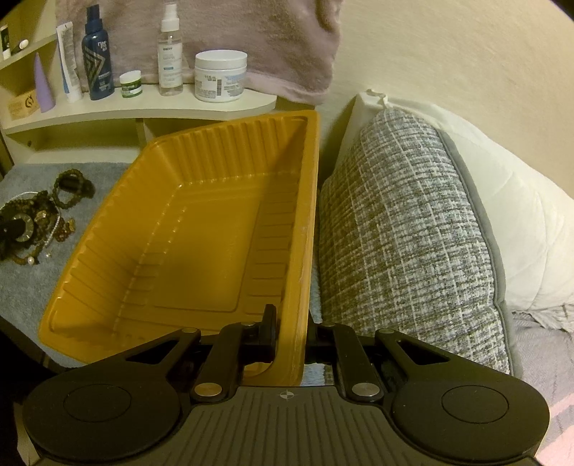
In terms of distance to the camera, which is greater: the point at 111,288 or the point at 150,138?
The point at 150,138.
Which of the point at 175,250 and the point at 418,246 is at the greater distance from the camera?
The point at 175,250.
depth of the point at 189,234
24.2 cm.
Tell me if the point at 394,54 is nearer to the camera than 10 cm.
Nope.
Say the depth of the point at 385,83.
33.3 cm.
